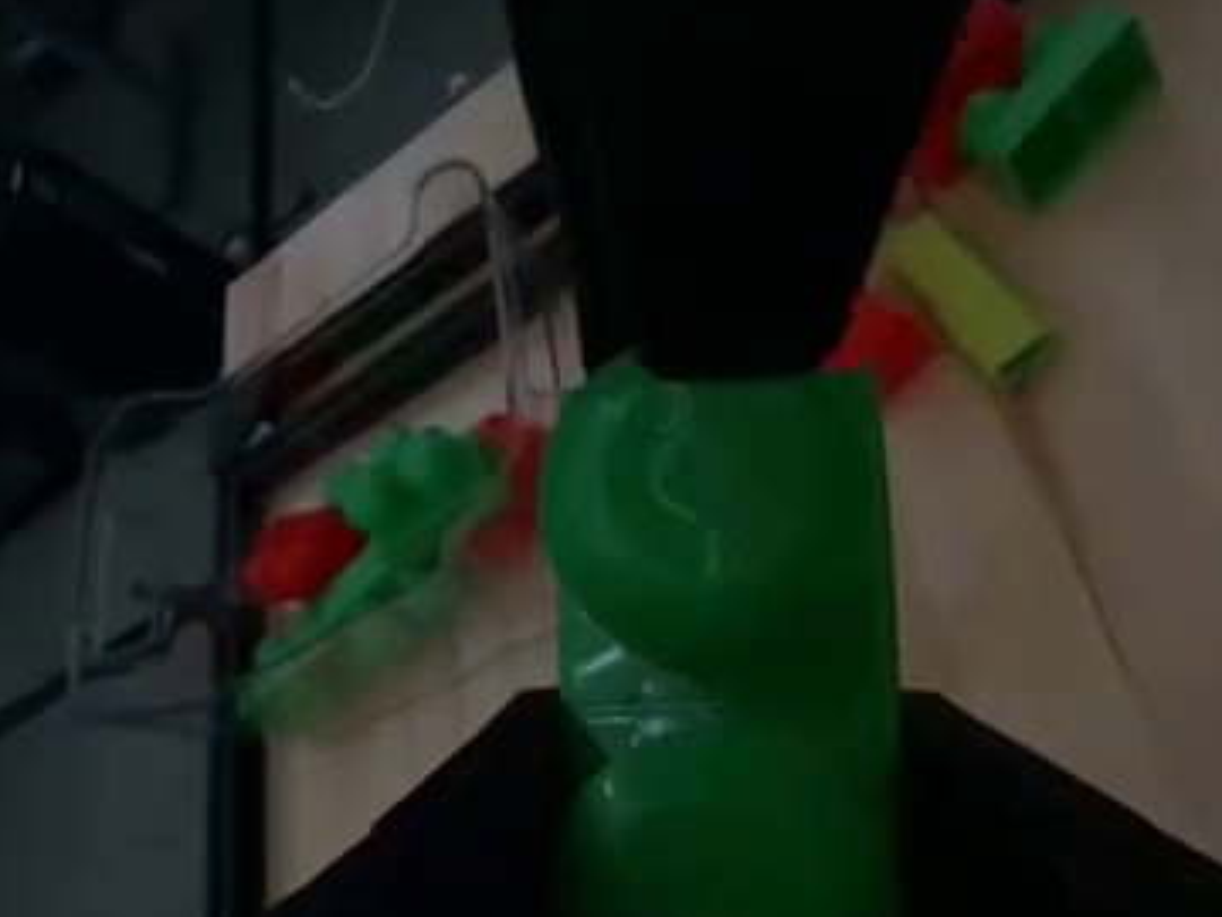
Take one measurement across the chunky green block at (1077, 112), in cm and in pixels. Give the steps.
True size ~ 4.1 cm
Endpoints: (1028, 65), (1109, 142)
Apparent size = sqrt((1109 - 1028)**2 + (142 - 65)**2) = 112 px
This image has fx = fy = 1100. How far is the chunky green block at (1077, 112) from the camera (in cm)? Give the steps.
Distance from the camera = focal length * true size / apparent size = 1100 * 4.1 / 112 = 40.3 cm
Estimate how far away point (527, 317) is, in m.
0.536
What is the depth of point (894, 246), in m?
0.409
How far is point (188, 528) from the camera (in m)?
0.576
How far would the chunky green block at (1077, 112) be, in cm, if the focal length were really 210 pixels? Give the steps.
Distance from the camera = focal length * true size / apparent size = 210 * 4.1 / 112 = 7.7 cm
